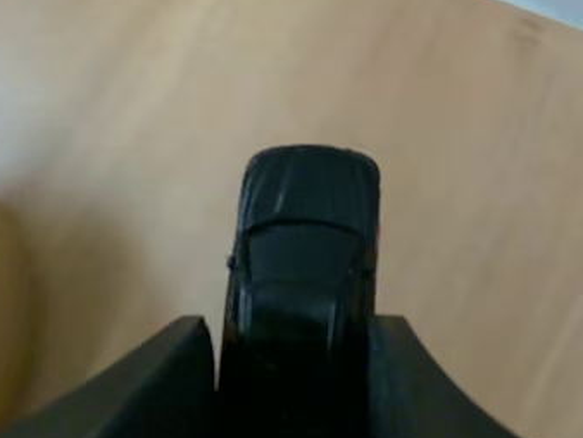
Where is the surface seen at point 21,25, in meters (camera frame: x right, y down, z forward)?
(-0.114, -0.083, 0.291)

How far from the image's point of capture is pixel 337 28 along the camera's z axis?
25.4 cm

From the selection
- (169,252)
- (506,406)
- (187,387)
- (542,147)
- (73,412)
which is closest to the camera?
(73,412)

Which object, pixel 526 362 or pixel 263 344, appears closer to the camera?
pixel 263 344

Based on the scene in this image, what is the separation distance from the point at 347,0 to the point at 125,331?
148 mm

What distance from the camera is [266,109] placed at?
0.824 feet

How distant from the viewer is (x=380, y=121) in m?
0.239

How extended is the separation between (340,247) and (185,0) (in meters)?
0.192

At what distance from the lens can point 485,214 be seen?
22.0 centimetres

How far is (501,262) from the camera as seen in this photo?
214 mm

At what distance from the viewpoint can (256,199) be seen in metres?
0.124

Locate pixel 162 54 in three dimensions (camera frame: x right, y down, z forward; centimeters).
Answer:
(-5.1, -6.6, 26.9)

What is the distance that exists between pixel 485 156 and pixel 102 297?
0.142 metres

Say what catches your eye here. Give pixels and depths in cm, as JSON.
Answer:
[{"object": "small black toy car", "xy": [297, 321], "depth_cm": 11.2}]

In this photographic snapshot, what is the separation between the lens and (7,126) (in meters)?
0.276

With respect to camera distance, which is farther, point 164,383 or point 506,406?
point 506,406

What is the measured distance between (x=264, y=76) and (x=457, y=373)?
129mm

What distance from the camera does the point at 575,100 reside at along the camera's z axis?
0.732 feet
